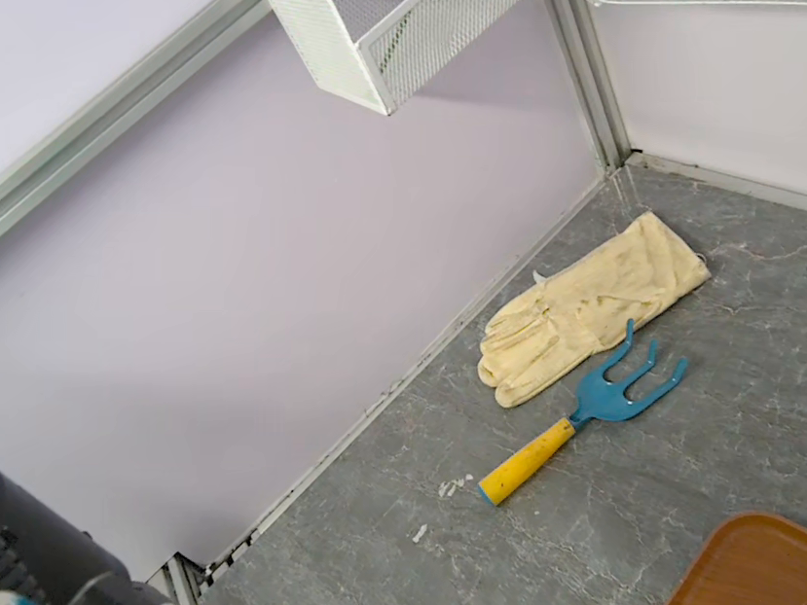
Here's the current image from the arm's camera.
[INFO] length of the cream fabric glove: 244 mm
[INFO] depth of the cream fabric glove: 689 mm
